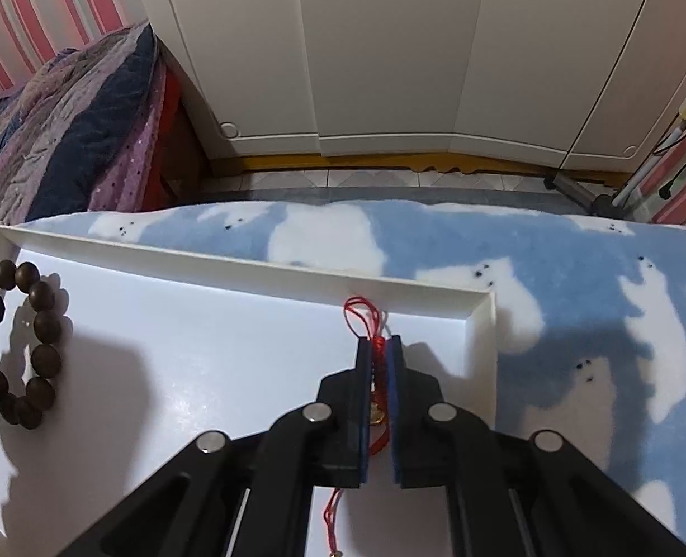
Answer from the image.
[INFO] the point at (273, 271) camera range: 13.0 centimeters
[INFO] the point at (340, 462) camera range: 6.7 centimeters
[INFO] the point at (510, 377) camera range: 13.6 centimeters
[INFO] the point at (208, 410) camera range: 13.8 centimeters
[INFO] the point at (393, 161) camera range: 108.4 centimeters
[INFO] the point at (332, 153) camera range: 104.5 centimeters
